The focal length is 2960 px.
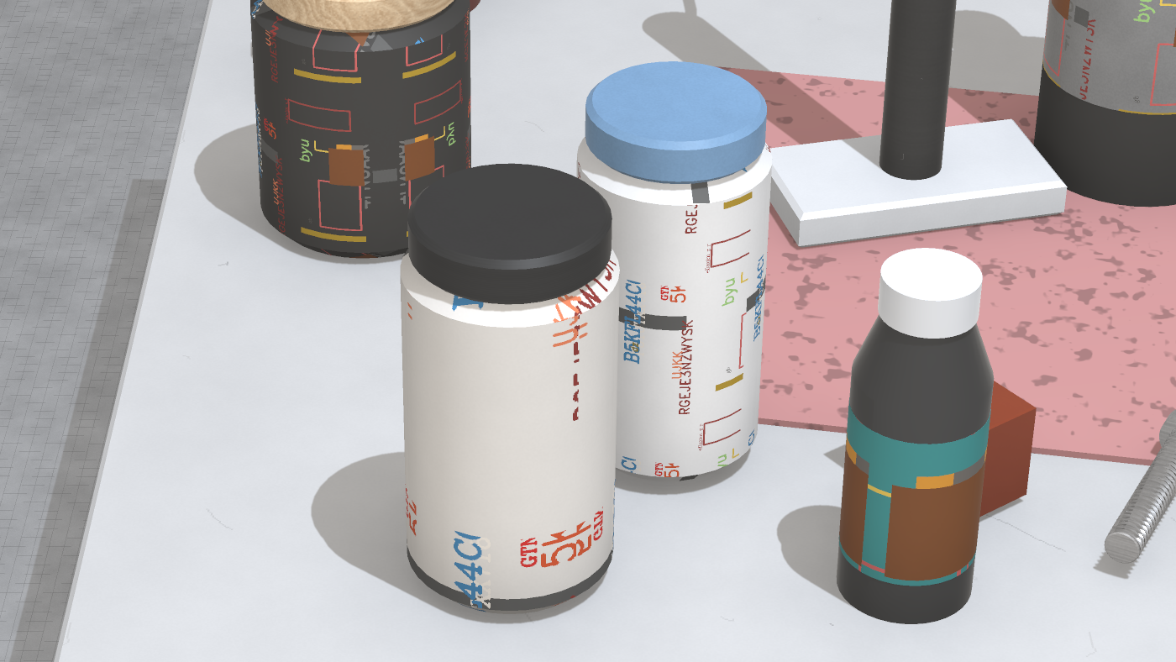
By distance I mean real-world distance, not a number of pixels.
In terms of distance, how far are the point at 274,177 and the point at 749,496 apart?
0.764ft

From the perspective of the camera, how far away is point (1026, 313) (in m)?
1.067

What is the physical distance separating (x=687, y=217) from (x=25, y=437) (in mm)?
1450

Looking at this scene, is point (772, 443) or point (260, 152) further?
point (260, 152)

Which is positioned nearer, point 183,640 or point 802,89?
point 183,640

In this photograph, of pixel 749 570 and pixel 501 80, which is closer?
pixel 749 570

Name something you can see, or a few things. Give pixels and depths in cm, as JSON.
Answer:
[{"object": "bottle", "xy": [916, 443], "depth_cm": 88.2}]

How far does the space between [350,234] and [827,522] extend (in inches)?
8.97

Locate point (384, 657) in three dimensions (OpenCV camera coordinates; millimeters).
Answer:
(-62, 99, 901)

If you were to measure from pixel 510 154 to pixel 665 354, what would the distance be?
0.242m

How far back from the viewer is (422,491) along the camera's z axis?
0.903 m

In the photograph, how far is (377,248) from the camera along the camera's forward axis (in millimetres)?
1089

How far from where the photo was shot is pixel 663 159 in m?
0.907

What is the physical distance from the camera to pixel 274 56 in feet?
3.478

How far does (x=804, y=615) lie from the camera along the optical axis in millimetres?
922

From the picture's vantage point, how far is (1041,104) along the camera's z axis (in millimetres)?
1148

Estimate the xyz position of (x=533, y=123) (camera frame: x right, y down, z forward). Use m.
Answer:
(-0.022, -0.083, 1.187)

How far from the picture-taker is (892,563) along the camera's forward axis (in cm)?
90.7
